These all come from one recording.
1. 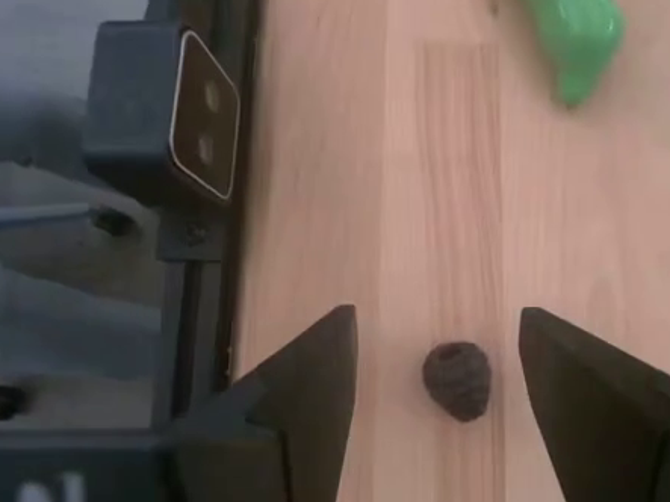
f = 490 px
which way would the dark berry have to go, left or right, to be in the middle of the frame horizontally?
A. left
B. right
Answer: A. left
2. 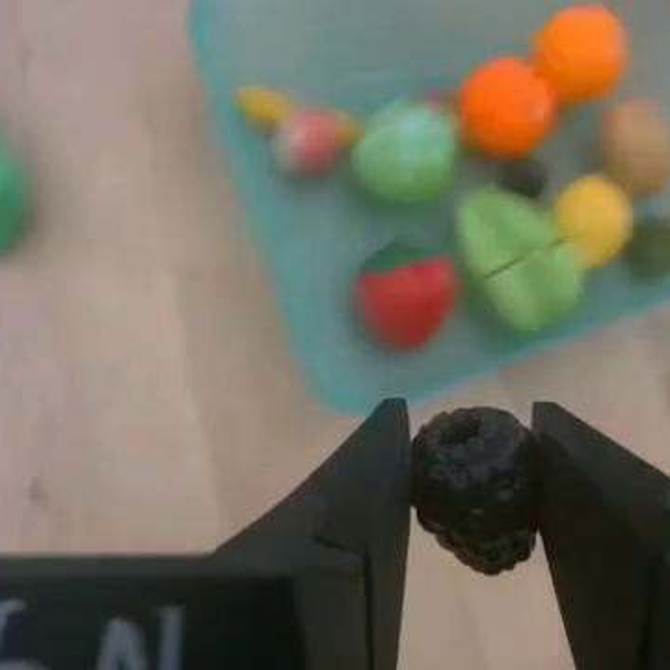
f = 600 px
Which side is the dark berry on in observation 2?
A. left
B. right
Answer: B. right
